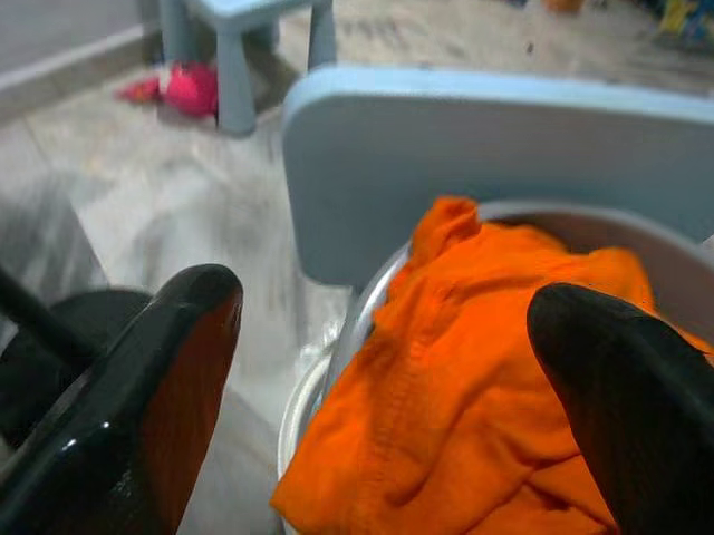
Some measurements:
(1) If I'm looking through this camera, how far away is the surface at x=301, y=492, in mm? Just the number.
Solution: 181
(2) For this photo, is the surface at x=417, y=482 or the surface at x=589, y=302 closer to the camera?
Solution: surface at x=589, y=302
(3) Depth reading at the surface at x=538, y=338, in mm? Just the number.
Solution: 100
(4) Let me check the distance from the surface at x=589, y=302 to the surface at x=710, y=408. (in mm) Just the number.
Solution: 29
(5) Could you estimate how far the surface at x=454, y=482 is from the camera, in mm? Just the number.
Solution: 174
